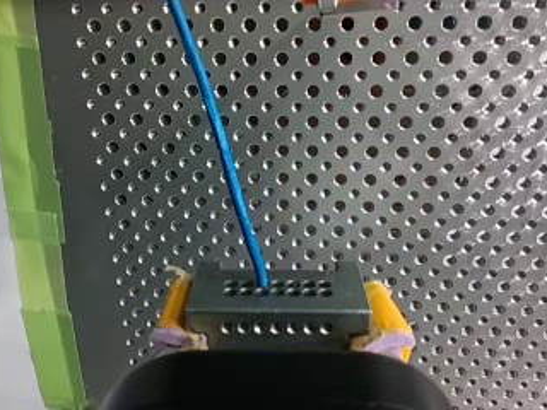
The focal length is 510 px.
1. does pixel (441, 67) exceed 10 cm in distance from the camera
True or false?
True.
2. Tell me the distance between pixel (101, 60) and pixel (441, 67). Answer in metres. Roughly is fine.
0.22 m.
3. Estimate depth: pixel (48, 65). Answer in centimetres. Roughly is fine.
35 cm.
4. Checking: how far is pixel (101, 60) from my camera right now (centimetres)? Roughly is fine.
35 cm.
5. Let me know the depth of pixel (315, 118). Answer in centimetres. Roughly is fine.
34 cm.
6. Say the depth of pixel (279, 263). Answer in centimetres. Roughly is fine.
39 cm.
